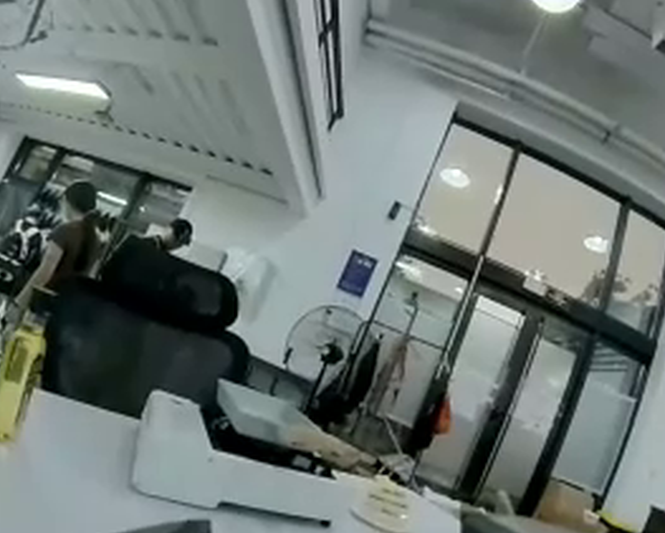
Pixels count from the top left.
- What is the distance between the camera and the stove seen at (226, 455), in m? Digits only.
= 0.473
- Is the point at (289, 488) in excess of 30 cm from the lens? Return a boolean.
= True
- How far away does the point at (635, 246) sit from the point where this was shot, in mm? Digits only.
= 4363
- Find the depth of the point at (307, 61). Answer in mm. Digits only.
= 2422
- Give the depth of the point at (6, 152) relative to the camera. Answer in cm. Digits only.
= 444.3
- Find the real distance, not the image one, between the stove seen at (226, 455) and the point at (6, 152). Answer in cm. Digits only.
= 619.9
